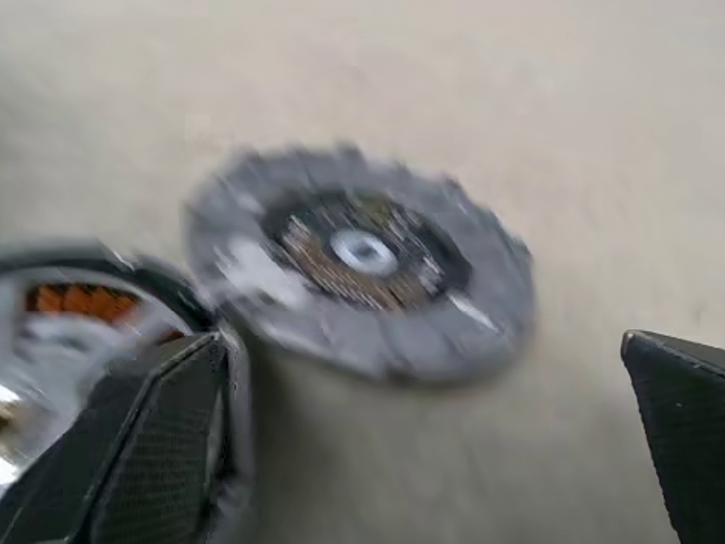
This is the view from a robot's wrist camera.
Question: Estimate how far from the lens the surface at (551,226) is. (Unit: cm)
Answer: 17.1 cm

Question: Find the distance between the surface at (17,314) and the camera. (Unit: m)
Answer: 0.115 m

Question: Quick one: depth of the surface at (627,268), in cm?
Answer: 16.2 cm

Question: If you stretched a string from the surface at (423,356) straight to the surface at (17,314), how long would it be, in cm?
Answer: 8.0 cm

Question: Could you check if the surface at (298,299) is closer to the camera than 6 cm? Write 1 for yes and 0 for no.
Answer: 0

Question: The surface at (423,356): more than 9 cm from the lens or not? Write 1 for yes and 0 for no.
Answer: 1

